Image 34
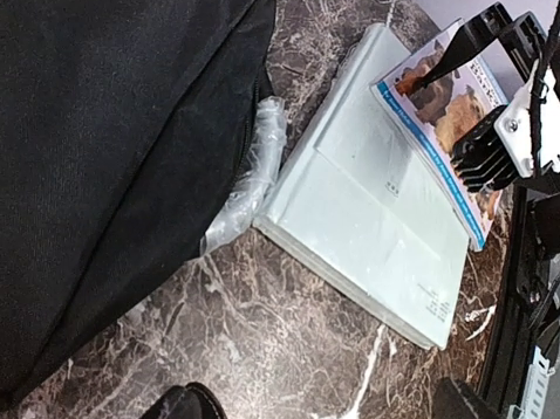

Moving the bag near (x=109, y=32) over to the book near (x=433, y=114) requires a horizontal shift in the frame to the right.
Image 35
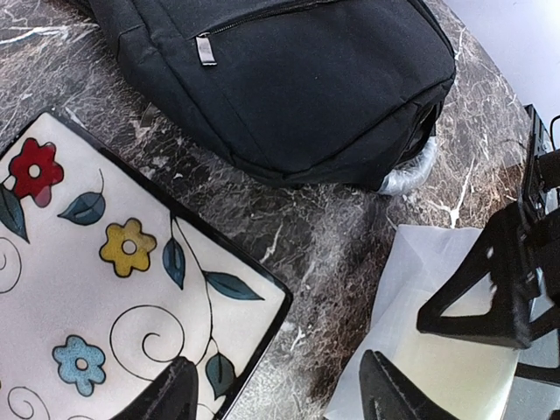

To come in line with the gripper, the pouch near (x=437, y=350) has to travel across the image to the left.
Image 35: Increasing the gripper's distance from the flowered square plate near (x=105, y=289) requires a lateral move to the right.
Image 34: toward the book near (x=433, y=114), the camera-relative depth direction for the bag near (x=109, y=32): farther
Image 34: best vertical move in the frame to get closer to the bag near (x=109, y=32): up
